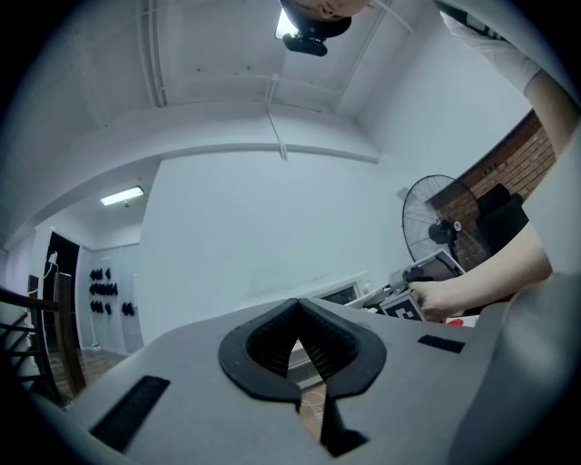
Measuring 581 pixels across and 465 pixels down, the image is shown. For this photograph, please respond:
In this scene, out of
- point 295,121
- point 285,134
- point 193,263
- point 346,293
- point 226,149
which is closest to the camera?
point 346,293

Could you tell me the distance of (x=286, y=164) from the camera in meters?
1.045

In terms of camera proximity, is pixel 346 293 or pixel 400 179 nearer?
pixel 346 293

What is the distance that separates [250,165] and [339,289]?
99.0 centimetres

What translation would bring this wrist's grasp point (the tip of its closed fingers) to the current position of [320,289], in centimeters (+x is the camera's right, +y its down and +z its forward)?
(6.2, 10.1, 23.3)

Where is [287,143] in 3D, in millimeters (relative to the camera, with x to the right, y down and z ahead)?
(-62, -780, 1096)

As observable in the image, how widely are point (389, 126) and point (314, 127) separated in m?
1.079

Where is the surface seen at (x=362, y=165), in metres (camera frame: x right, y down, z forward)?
(0.769, -0.737, 1.372)

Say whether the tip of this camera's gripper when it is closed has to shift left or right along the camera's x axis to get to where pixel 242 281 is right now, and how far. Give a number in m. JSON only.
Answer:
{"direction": "left", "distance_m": 0.266}

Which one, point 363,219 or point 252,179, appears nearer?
point 252,179

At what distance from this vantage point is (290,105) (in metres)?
1.469

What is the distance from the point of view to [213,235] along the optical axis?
69.0 cm

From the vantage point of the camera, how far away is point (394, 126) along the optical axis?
1.312m

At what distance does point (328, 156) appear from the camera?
4.108 ft

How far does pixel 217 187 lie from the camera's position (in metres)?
0.806

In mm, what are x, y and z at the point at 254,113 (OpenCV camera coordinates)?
(-437, -1290, 1211)

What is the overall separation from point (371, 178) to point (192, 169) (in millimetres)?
1654

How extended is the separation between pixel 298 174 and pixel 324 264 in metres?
0.701

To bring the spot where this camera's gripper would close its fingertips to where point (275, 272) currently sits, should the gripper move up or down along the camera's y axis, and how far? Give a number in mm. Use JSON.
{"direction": "down", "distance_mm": 164}

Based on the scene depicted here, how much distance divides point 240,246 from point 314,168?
87.8 cm

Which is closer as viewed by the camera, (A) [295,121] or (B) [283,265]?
(B) [283,265]

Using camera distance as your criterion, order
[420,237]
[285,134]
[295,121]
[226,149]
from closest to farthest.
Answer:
[420,237] < [226,149] < [285,134] < [295,121]

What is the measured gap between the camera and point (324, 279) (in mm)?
754

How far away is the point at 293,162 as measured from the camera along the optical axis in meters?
1.080

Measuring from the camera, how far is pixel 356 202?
1.084 meters

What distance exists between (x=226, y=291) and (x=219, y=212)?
44.5 centimetres

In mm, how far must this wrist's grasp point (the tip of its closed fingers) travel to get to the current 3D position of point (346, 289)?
325
